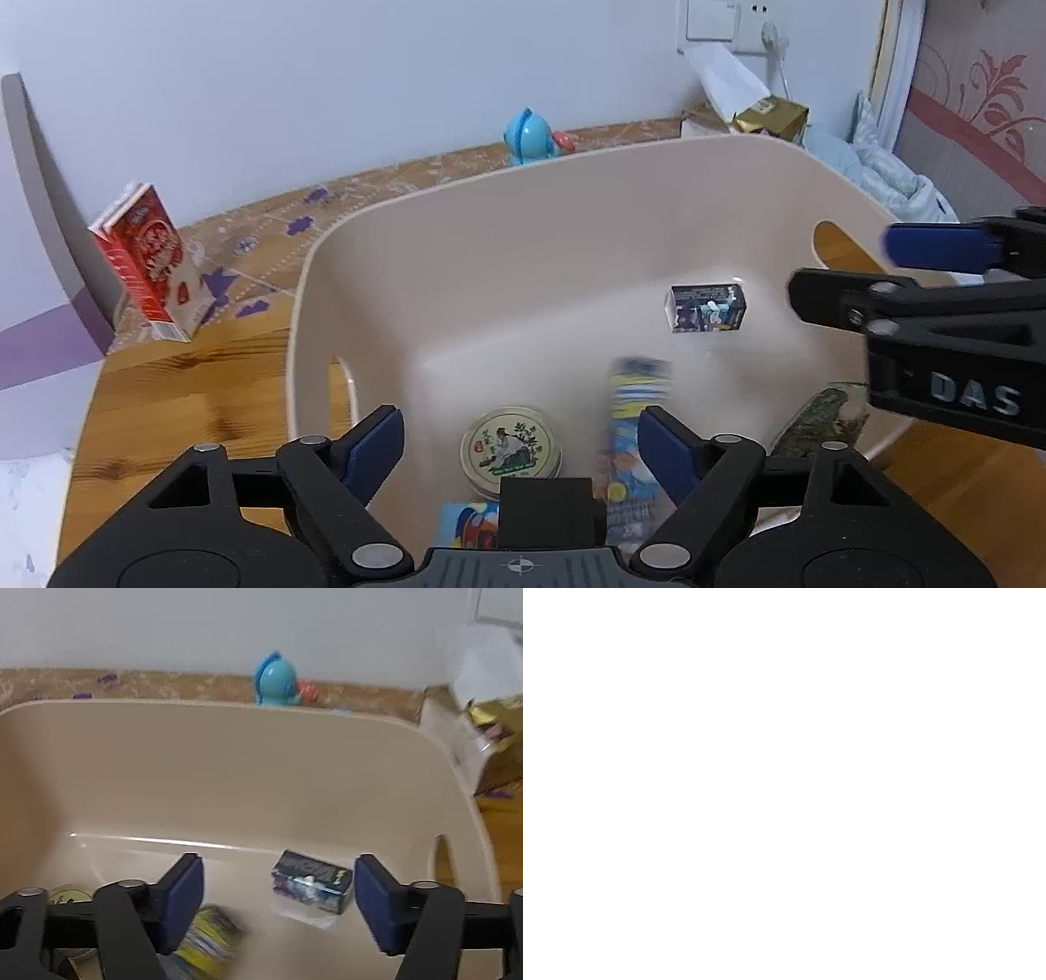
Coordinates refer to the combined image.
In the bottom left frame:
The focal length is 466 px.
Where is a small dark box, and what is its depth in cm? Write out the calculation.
Pixel: (312, 880)
Endpoints: (305, 904), (318, 859)
Span in pixels = √((318 - 305)² + (904 - 859)²) = 47 px
Actual span ≈ 3.1 cm
Distance = focal length × actual span / span in pixels = 466 × 3.1 / 47 = 30.7 cm
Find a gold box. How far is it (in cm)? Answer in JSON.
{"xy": [519, 732], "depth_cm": 37.1}
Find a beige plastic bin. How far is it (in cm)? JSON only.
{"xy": [142, 744], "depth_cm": 29.4}
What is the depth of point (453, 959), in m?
0.067
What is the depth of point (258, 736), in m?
0.284
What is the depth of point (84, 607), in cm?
54.7
